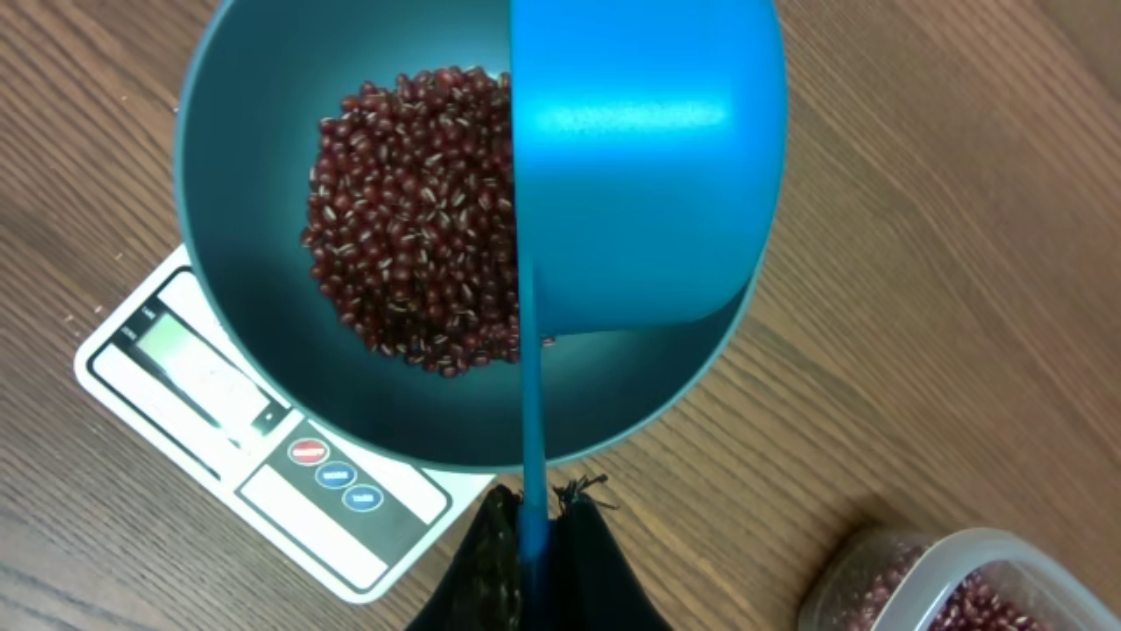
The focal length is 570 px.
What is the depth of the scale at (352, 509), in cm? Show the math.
Physical size ≈ 15.2 cm
Opposite edges: (120, 306), (428, 546)
Size in pixels = √((428 - 120)² + (546 - 306)²) = 390 px
Depth = focal length × physical size / size in pixels = 570 × 15.2 / 390 = 22.2 cm
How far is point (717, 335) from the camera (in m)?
0.172
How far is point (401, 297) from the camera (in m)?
0.197
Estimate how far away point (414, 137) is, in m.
0.201
